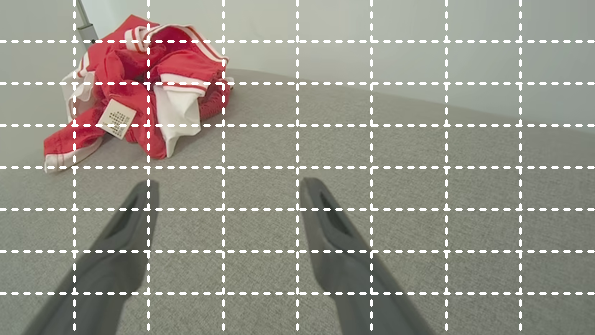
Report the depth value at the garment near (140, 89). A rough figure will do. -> 34 cm.
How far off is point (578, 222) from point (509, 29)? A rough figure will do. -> 33 cm.
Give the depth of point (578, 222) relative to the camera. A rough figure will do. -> 23 cm.
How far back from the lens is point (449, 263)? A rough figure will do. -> 21 cm.
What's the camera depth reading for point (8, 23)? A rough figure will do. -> 76 cm.
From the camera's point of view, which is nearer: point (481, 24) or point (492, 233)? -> Point (492, 233).
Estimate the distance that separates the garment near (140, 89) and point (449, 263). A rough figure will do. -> 31 cm.
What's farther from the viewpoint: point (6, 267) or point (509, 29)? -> Point (509, 29).
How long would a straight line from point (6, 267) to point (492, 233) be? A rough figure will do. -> 36 cm.
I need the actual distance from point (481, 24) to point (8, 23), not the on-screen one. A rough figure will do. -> 98 cm.
